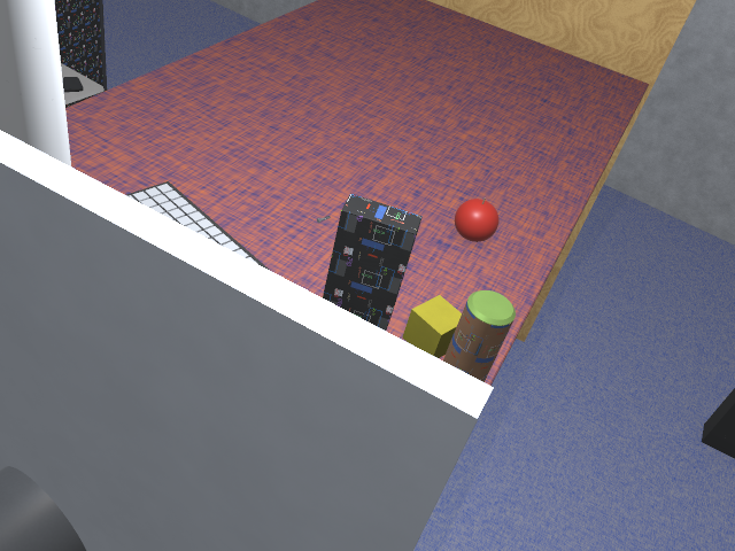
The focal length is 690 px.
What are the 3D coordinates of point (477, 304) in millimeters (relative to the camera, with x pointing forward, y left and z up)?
(732, -116, -31)

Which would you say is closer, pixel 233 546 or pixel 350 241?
pixel 233 546

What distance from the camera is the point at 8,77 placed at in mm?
416

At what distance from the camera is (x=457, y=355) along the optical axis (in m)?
0.765

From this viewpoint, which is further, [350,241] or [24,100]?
[350,241]

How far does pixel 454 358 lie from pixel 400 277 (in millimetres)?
112

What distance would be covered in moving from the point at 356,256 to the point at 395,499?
48.6 centimetres

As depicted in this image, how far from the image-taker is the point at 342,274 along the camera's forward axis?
81.9 cm

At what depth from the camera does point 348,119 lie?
126.3 centimetres

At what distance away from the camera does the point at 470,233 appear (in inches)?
40.17

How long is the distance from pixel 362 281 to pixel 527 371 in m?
1.492

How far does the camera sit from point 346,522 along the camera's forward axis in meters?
0.359

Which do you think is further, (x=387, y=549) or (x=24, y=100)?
(x=24, y=100)

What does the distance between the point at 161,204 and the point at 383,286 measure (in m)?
0.344

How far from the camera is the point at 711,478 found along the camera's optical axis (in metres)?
2.009

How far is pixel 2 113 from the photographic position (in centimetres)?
42.8

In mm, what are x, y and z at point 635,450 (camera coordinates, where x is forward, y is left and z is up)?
(2030, -783, -511)
